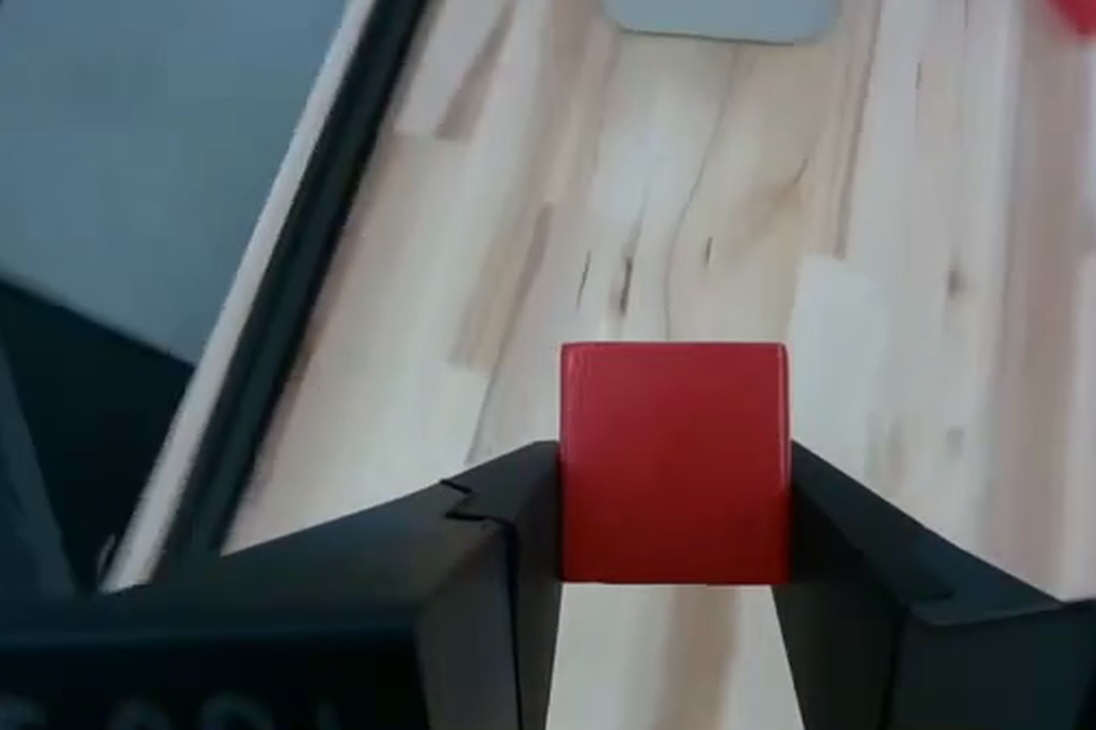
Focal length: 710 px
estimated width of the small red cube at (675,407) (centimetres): 2.9
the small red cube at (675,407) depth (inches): 3.6
